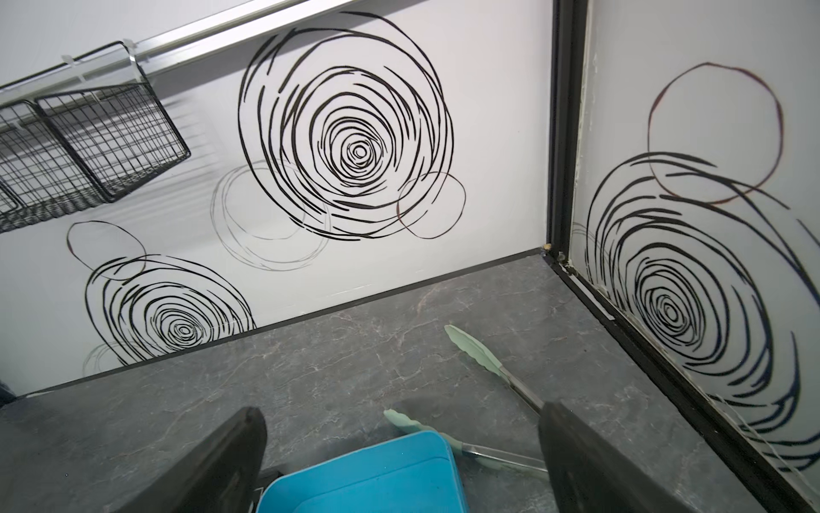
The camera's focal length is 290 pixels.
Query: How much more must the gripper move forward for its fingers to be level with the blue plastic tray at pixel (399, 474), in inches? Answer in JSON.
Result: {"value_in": 4.2}
